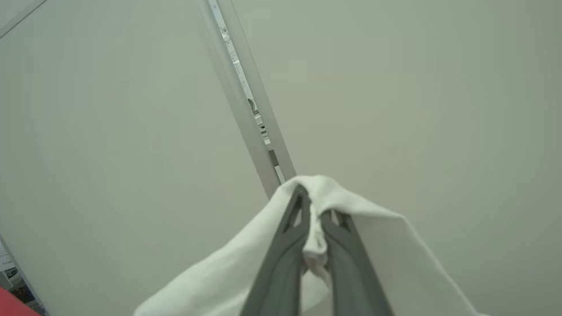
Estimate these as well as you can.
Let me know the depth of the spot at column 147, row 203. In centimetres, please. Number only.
71.8
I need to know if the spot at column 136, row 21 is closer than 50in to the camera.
Yes
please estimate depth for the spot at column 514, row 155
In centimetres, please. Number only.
43.2
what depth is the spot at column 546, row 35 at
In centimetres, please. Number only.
37.7
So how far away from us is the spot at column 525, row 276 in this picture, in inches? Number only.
19.3
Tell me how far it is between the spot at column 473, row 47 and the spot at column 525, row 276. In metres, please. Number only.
0.449
